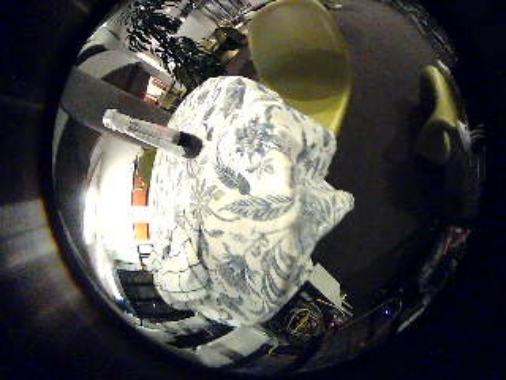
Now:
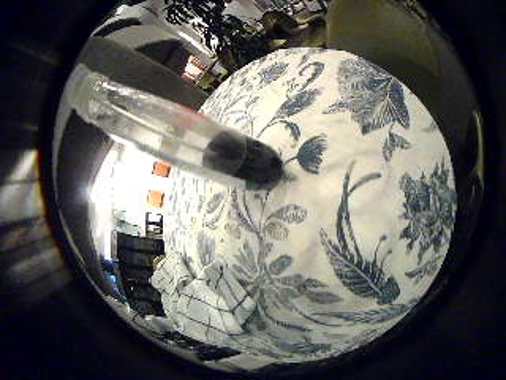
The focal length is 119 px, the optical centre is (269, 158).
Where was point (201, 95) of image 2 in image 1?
[166, 115]
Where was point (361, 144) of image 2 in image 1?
[223, 124]
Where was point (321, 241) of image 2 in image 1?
[212, 165]
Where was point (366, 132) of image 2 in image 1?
[226, 118]
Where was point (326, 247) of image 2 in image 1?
[214, 167]
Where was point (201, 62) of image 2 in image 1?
[162, 81]
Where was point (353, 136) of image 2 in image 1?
[222, 122]
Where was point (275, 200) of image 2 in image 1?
[200, 157]
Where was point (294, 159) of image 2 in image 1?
[205, 138]
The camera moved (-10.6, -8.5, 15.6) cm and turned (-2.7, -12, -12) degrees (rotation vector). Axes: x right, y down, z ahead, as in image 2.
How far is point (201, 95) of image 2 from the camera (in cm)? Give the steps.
In image 1: (166, 115)
Lens distortion: too large to triangulate
Depth by eye ≈ 130.8 cm
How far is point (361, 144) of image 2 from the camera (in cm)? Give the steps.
In image 1: (223, 124)
Lens distortion: too large to triangulate
Depth by eye ≈ 8.6 cm
